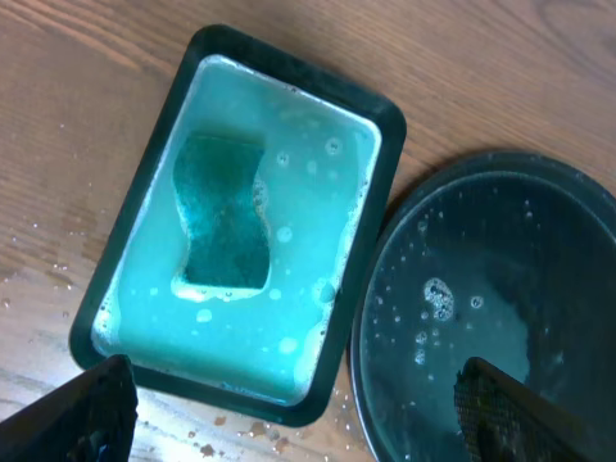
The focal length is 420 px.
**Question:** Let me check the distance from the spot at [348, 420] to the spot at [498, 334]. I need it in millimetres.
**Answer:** 165 mm

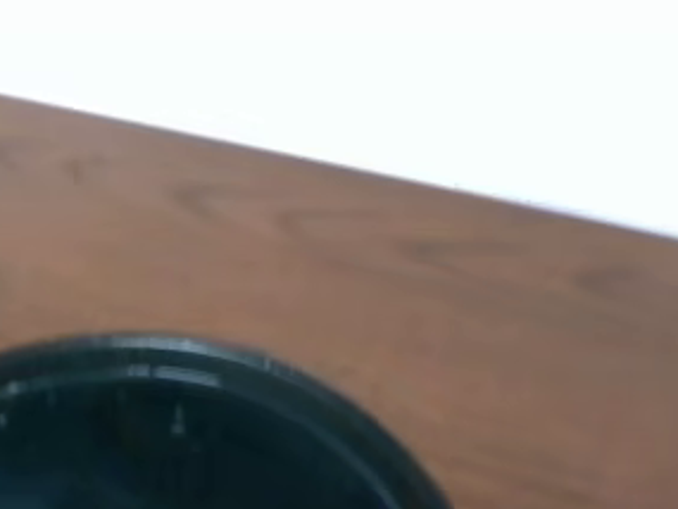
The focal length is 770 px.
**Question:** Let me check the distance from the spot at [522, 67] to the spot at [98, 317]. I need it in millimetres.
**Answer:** 360 mm

